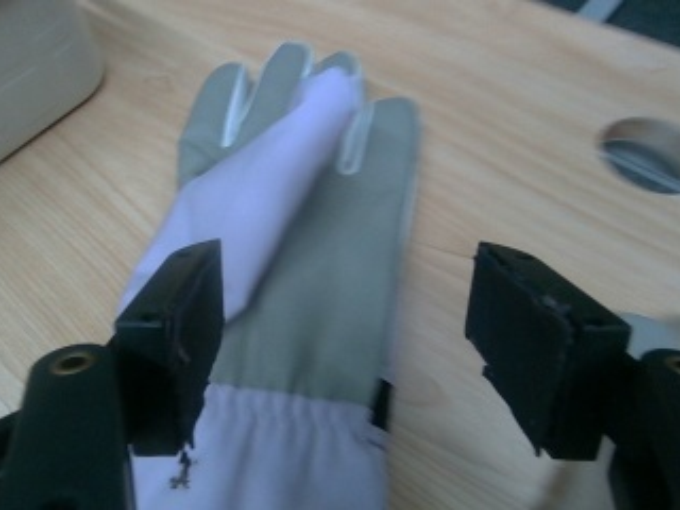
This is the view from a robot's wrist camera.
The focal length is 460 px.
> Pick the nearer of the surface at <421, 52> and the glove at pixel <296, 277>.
The glove at pixel <296, 277>.
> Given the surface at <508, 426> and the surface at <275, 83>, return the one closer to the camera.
The surface at <508, 426>.
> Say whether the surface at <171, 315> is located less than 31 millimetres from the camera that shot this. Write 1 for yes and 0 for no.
0
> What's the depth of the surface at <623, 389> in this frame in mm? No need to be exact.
72 millimetres.
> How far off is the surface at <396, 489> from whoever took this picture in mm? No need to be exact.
161 millimetres.
